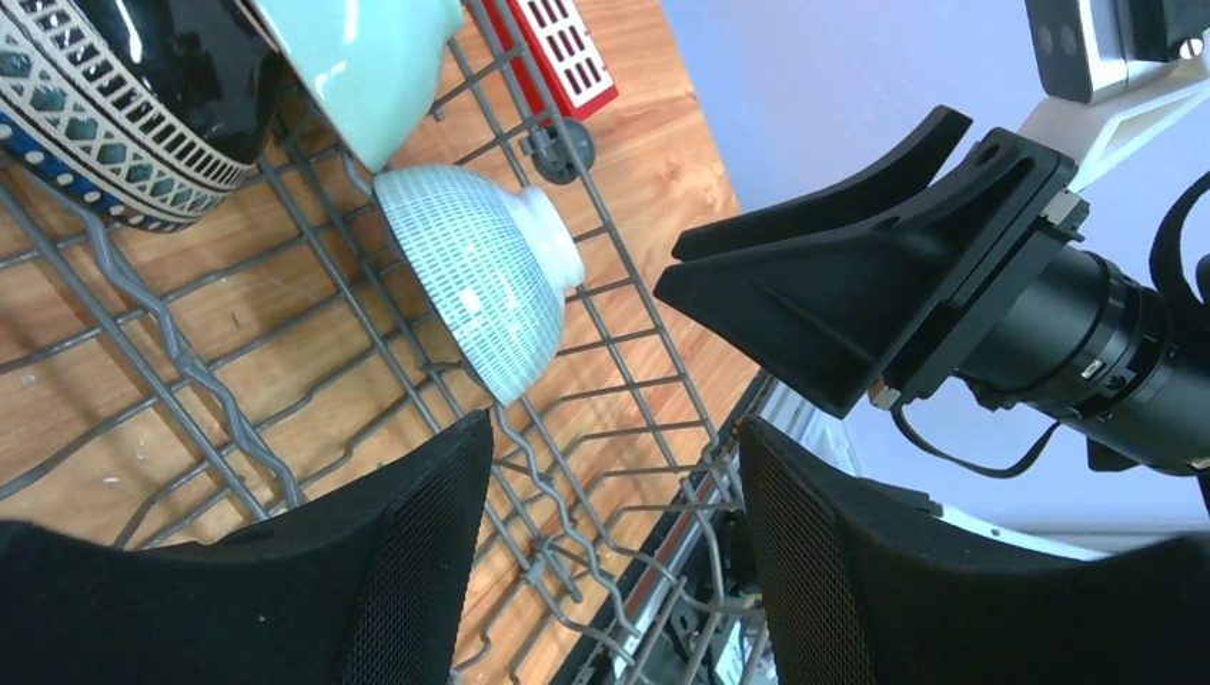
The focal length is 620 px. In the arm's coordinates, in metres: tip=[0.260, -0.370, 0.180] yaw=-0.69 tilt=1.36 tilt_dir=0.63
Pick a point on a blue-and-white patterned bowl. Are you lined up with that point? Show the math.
Blue-and-white patterned bowl: at (485, 239)
Spot straight below the gripper: (303, 484)
Gap right in the image: about 0.006 m
Gap up in the image: about 0.082 m
Image right, in the arm's axes = (cos(yaw), sin(yaw)) = (cos(-0.69), sin(-0.69)) = (0.771, -0.637)
Image up, in the arm's axes = (-sin(yaw), cos(yaw)) = (0.637, 0.771)
Move = gap right * image right + gap up * image up = 0.006 * (0.771, -0.637) + 0.082 * (0.637, 0.771) = (0.057, 0.059) m
Goal = tip + move = (0.260, -0.370) + (0.057, 0.059) = (0.317, -0.311) m
Distance to move = sqrt(0.057^2 + 0.059^2) = 0.082 m
Lined up (within 0.02 m)? 0.082 >= 0.02, so no
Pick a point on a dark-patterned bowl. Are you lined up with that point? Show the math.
Dark-patterned bowl: at (140, 79)
Spot straight below the gripper: (303, 484)
Gap right in the image: about -0.100 m
Gap up in the image: about 0.078 m
Image right, in the arm's axes = (cos(yaw), sin(yaw)) = (cos(-0.69), sin(-0.69)) = (0.771, -0.637)
Image up, in the arm's axes = (-sin(yaw), cos(yaw)) = (0.637, 0.771)
Move = gap right * image right + gap up * image up = -0.100 * (0.771, -0.637) + 0.078 * (0.637, 0.771) = (-0.027, 0.124) m
Goal = tip + move = (0.260, -0.370) + (-0.027, 0.124) = (0.233, -0.246) m
Distance to move = sqrt((-0.027)^2 + 0.124^2) = 0.127 m
Lined up (within 0.02 m)? 0.127 >= 0.02, so no
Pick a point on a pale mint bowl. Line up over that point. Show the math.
Pale mint bowl: at (363, 46)
Spot straight below the gripper: (303, 484)
Gap right in the image: about -0.052 m (as if seen from straight overhead; perspective puts the point's pixel right of the landing spot)
Gap up in the image: about 0.127 m
Image right, in the arm's axes = (cos(yaw), sin(yaw)) = (cos(-0.69), sin(-0.69)) = (0.771, -0.637)
Image up, in the arm's axes = (-sin(yaw), cos(yaw)) = (0.637, 0.771)
Move = gap right * image right + gap up * image up = -0.052 * (0.771, -0.637) + 0.127 * (0.637, 0.771) = (0.041, 0.131) m
Goal = tip + move = (0.260, -0.370) + (0.041, 0.131) = (0.301, -0.239) m
Distance to move = sqrt(0.041^2 + 0.131^2) = 0.137 m
Lined up before the move (within 0.02 m)? 0.137 >= 0.02, so no
